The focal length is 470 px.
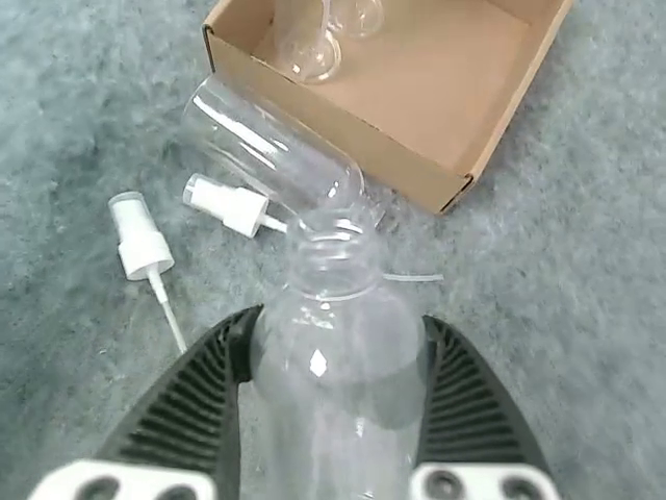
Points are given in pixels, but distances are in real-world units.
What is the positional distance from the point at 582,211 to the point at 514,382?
4.50 inches

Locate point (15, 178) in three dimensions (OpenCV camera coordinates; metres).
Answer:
(-0.178, -0.039, 0.255)

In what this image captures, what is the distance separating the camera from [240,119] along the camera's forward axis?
256mm

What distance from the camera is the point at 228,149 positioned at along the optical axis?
0.26 metres

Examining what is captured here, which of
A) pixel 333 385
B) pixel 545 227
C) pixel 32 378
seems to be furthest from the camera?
pixel 545 227

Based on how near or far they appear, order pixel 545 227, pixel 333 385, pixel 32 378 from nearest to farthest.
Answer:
pixel 333 385
pixel 32 378
pixel 545 227

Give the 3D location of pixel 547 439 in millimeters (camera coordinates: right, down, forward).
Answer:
(111, 102, 255)

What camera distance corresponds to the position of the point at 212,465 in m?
0.08

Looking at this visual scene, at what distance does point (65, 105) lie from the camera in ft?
0.88

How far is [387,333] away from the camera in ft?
0.39

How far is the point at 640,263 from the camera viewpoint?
0.941ft

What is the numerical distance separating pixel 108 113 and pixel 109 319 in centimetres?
11.9

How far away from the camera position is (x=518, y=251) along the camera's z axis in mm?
280

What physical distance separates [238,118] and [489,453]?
0.22 meters

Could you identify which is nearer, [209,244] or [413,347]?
[413,347]

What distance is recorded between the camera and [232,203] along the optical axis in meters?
0.25

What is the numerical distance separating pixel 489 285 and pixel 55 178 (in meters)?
0.25

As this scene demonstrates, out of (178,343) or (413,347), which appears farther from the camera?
(178,343)

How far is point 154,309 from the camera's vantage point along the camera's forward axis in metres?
0.25

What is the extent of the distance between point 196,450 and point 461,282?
21.0 cm

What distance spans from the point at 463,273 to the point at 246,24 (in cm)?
18.6

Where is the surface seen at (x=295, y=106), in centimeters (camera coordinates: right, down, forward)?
(-2.6, -7.8, 25.5)

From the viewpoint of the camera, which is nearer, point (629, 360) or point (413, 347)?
point (413, 347)
